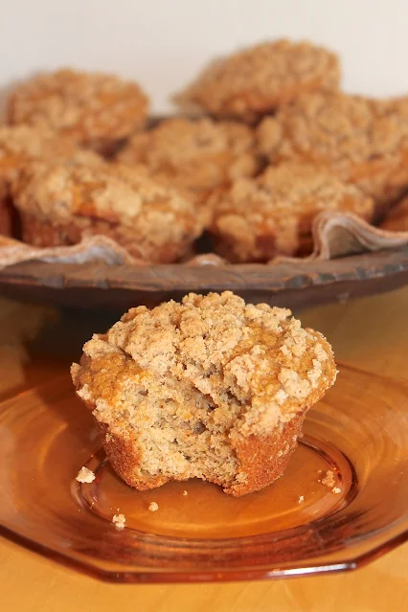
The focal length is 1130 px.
Need to know the nearer one: the muffin base located at (102, 228) or the muffin located at (203, 391). Tell me briefly.
Closer: the muffin

Looking at this photo, what's the depth of pixel (205, 329)? Tell me briefly.
Approximately 34.5 cm.

how far away is pixel (169, 222) from the camera in this shot
Tell me briefly.
I'd estimate 45.1 cm.

Pixel (117, 460) — depth? Tell me briefly.
It's roughly 33.9 cm from the lens.

